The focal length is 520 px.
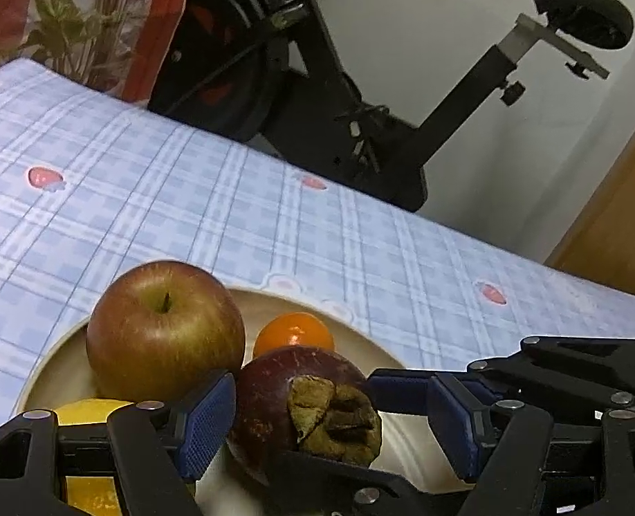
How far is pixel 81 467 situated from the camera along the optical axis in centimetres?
8.5

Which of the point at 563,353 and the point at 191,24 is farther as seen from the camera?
the point at 191,24

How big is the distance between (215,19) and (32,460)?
1.12 meters

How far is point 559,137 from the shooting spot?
1131mm

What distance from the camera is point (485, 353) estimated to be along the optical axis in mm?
335

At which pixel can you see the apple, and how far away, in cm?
[166,330], 16.7 cm

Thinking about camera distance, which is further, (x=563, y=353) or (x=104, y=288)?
(x=104, y=288)

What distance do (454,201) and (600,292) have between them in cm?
83.7

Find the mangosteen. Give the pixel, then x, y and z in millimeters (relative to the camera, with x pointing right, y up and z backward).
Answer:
[284, 393], at (-11, -44, -166)

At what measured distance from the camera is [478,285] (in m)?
0.40

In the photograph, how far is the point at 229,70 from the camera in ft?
3.54

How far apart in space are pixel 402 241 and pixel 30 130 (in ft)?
0.99

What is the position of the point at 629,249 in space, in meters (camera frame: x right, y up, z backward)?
(0.425, 0.011, -0.615)

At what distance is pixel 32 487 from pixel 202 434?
44 mm

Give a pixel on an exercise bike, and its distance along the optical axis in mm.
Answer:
(312, 68), 1069 mm

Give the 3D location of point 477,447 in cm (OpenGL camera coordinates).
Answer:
(3.1, -3.7, -9.2)

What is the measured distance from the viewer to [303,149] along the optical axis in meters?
1.17

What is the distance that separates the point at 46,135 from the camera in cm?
33.6

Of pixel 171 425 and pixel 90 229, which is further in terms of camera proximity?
pixel 90 229

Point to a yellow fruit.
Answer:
(90, 410)

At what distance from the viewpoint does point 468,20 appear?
1.15 m
